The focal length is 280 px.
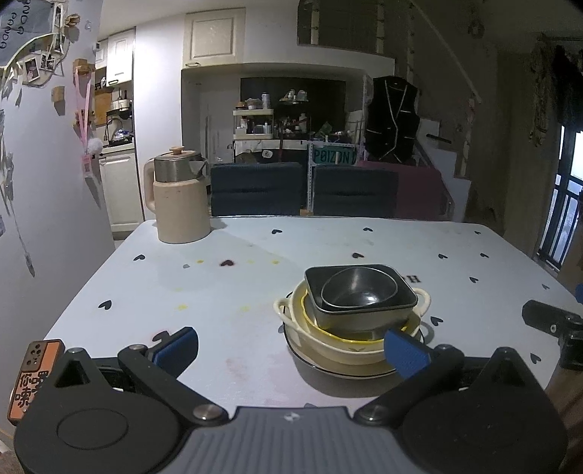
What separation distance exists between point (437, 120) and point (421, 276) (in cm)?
204.9

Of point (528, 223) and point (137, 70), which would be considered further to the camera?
point (528, 223)

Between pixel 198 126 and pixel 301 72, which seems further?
pixel 198 126

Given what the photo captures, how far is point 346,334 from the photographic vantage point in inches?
12.19

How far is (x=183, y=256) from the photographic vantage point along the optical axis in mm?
589

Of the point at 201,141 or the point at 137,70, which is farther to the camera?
the point at 201,141

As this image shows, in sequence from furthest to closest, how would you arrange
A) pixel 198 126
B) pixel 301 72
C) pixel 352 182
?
pixel 198 126 → pixel 301 72 → pixel 352 182

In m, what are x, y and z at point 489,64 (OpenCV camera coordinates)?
(2.057, -1.887, 1.997)

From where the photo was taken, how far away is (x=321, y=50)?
175.2 cm

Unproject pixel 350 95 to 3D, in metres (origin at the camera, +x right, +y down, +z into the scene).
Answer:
(0.508, -1.252, 2.230)

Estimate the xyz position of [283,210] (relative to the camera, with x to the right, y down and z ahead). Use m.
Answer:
(-0.031, -0.110, 1.169)

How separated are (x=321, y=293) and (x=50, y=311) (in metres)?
0.949

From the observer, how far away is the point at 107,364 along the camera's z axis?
8.0cm

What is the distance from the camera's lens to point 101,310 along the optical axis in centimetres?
40.0

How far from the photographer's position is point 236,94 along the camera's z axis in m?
2.263

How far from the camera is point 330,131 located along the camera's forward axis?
7.615 ft

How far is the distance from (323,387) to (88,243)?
3.691 ft

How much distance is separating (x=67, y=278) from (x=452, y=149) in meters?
2.763

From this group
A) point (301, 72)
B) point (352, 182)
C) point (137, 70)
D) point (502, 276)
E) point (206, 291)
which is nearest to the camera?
point (206, 291)

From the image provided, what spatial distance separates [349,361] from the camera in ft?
0.939

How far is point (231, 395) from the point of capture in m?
0.284

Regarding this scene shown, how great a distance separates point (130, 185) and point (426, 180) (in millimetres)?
2421

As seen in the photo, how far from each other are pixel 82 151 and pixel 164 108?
3.833 ft
